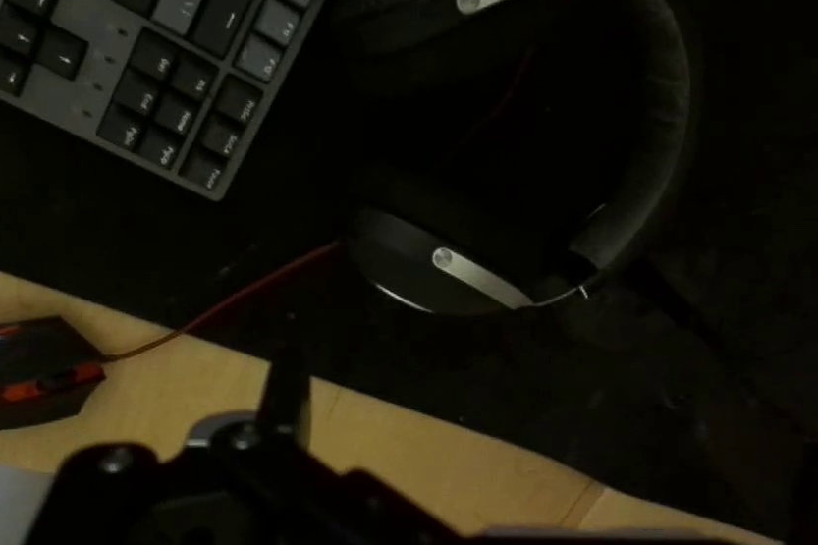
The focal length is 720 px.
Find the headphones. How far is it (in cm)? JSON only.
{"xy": [460, 12], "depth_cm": 28.2}
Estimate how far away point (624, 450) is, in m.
0.573
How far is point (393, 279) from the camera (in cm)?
36.1
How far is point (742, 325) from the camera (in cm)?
52.8
